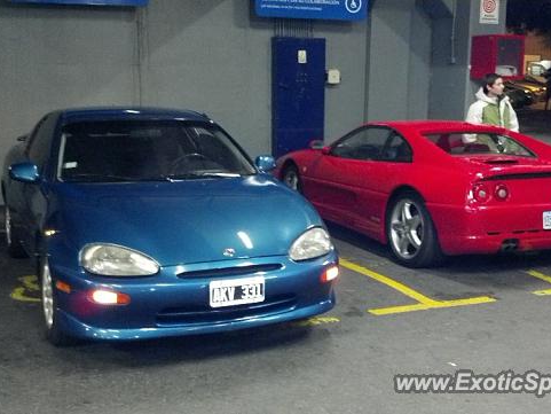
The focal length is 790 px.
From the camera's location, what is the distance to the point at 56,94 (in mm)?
10061

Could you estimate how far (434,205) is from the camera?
6.34 m

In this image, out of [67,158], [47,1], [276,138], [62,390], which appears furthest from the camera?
[276,138]

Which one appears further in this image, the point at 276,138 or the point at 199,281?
the point at 276,138

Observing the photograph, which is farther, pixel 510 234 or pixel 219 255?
pixel 510 234

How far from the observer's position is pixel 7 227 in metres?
7.31

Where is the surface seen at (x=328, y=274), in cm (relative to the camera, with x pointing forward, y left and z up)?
(473, -32, -40)

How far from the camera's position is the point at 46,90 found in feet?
32.8

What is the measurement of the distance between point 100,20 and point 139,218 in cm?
627

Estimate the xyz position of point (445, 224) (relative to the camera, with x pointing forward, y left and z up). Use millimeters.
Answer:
(6263, -1350, -137)

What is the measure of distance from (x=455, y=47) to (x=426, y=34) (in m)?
0.67

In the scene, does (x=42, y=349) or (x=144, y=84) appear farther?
(x=144, y=84)

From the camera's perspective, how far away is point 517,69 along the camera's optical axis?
11324 millimetres

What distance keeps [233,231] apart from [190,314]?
0.55 metres

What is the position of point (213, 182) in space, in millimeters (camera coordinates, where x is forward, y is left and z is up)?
(5296, 411, 160)

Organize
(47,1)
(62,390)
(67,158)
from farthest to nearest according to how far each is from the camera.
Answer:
(47,1)
(67,158)
(62,390)

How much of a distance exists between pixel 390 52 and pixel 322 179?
16.2 feet

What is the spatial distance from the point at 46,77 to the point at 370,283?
561 cm

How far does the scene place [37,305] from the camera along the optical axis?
5.71 metres

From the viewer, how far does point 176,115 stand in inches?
239

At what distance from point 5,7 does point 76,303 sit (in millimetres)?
6418

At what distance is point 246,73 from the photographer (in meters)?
11.3

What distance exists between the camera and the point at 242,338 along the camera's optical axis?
4.95m
